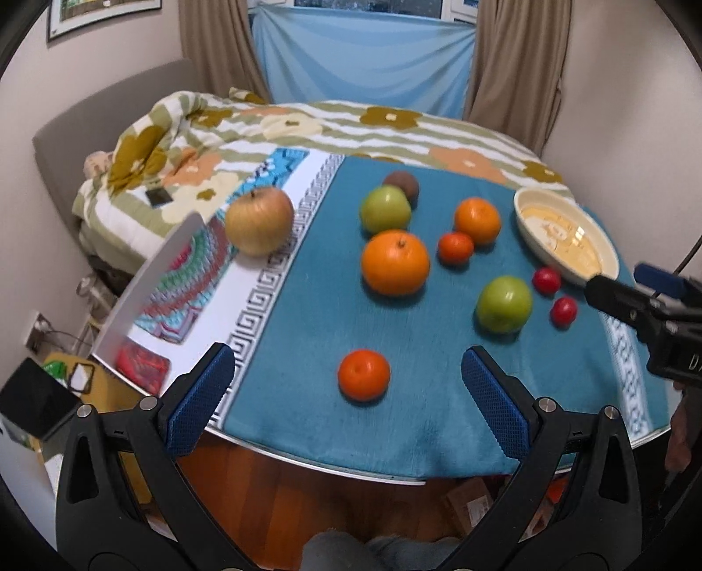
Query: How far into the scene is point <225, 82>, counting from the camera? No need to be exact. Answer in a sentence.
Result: It's about 129 cm away.
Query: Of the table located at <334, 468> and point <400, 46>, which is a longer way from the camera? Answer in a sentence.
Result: The more distant is point <400, 46>.
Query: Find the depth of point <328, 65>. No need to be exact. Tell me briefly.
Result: Maybe 125 cm.
